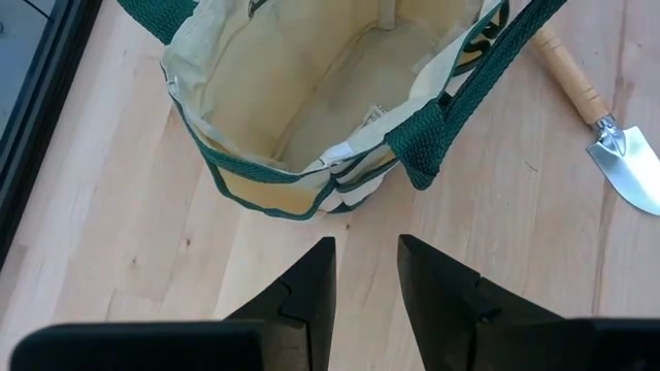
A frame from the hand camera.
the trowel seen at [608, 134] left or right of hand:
Right
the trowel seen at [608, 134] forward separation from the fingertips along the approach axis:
16 centimetres
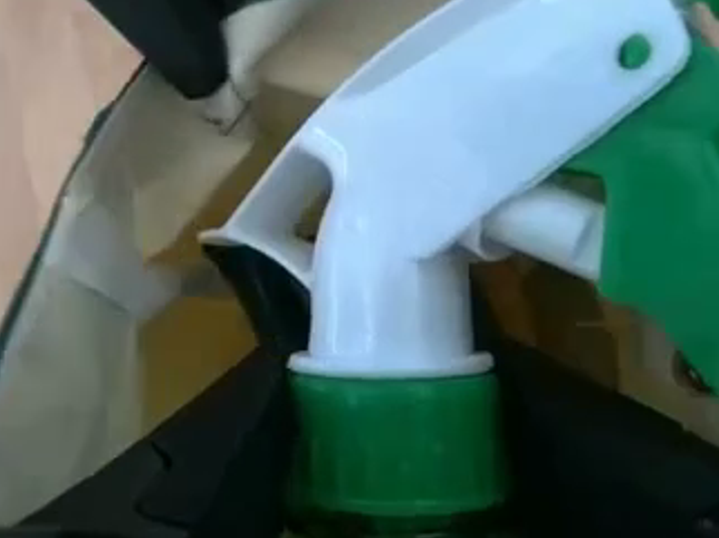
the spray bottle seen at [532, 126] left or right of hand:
Right
